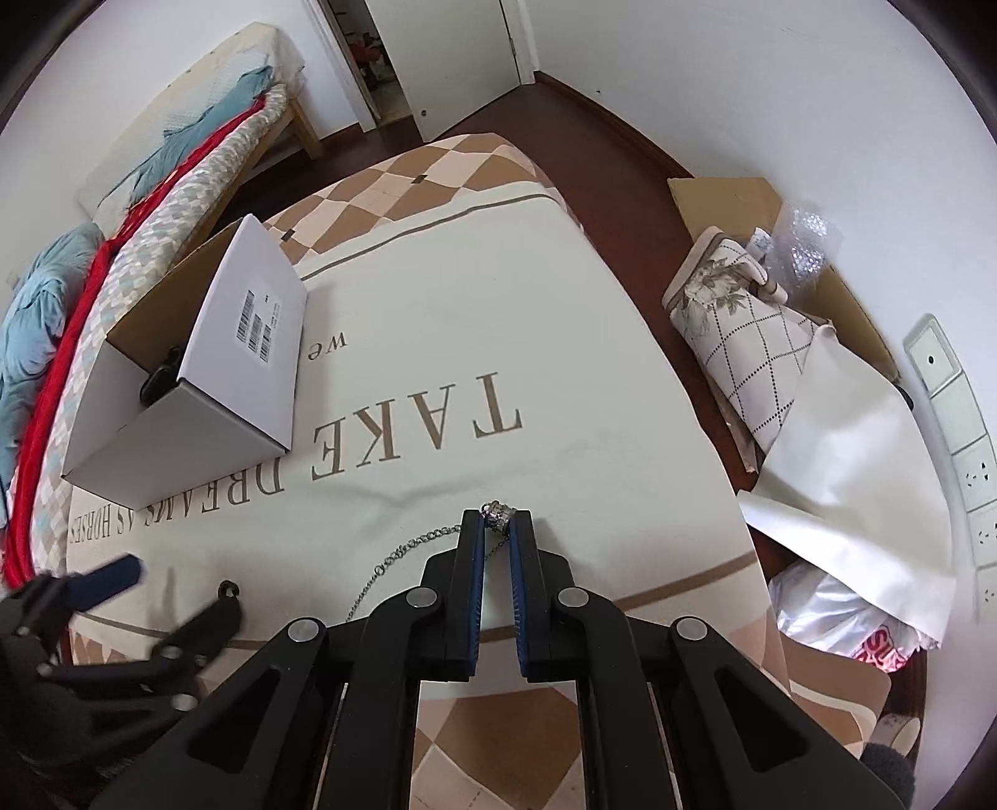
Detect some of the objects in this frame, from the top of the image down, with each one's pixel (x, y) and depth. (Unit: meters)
1. brown cardboard box: [736, 206]; 0.467 m
2. white cloth: [466, 352]; 0.170 m

